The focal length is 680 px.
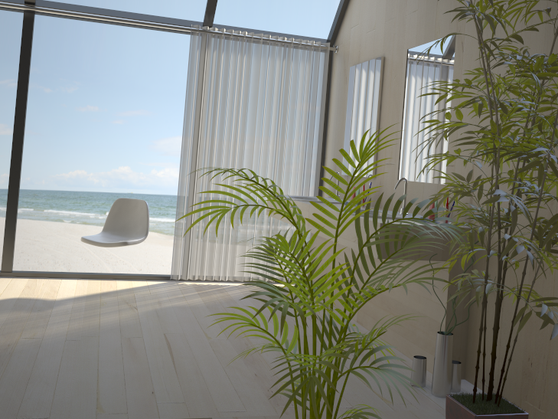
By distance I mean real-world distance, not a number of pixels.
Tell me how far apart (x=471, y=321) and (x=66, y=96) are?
43.7ft

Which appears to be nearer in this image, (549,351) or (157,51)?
(549,351)

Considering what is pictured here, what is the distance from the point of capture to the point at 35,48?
14797 mm

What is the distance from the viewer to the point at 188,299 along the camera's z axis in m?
5.00

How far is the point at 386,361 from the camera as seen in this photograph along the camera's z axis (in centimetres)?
375

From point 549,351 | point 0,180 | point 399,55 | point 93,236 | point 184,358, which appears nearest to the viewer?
point 549,351

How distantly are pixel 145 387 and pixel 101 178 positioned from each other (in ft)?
42.3

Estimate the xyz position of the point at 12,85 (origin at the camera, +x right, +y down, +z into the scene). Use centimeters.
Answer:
(-570, -267, 1471)

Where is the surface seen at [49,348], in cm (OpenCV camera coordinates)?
(-116, 70, 360)

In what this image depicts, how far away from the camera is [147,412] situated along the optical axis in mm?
2805

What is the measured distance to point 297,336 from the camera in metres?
1.98

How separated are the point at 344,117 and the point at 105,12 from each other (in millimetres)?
2092

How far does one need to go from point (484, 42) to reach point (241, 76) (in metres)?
3.58

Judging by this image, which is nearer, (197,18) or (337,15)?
(337,15)

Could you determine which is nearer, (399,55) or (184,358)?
(184,358)

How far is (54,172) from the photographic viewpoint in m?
15.2

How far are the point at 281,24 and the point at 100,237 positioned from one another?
37.8ft

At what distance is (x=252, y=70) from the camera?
5639 millimetres

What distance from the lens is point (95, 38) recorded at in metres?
15.2

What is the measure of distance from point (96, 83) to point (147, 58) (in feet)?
4.08

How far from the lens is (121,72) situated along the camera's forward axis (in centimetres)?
1535

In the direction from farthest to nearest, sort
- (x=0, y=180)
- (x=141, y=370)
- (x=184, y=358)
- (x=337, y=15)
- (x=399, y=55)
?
(x=0, y=180) → (x=337, y=15) → (x=399, y=55) → (x=184, y=358) → (x=141, y=370)

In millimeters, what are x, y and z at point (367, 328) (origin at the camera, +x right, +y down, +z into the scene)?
(577, 765, 4441)
